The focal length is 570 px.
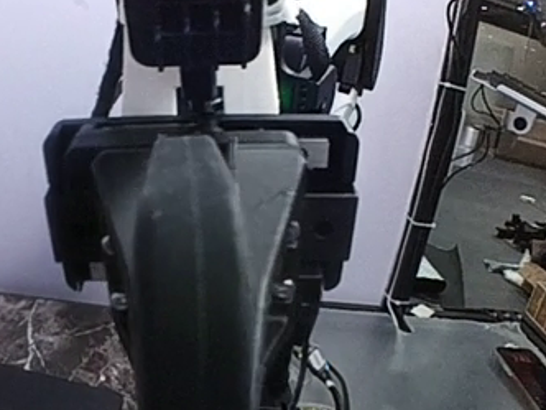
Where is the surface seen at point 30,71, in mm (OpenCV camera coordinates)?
(-310, -179, 675)

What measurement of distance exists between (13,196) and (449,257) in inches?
124.25

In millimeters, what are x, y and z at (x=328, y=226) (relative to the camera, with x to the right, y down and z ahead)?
(19, 7, 198)

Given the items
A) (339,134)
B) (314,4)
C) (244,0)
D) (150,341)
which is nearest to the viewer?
(150,341)

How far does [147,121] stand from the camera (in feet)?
0.597

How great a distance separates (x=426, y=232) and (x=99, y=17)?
1.800 ft

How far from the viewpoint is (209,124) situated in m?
0.182

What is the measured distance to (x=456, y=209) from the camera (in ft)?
15.121

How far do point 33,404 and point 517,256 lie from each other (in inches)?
155.77

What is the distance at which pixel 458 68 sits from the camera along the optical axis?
2.468 ft

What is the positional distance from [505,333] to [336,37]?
2.145 ft

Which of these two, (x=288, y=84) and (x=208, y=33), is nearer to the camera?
(x=208, y=33)

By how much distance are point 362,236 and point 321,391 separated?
270mm

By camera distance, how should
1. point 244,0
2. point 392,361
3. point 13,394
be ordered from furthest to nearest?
point 392,361
point 13,394
point 244,0

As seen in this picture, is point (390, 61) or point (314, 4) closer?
point (314, 4)

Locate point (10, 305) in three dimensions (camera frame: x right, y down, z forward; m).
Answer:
(-0.334, 0.127, 0.660)

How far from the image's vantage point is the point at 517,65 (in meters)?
5.126

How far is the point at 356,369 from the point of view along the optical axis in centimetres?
69.0

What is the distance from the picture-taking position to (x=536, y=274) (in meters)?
3.163

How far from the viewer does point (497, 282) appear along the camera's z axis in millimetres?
3297

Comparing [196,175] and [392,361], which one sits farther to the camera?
[392,361]

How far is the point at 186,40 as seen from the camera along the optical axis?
143 mm

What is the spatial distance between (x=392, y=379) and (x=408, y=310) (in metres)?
0.202
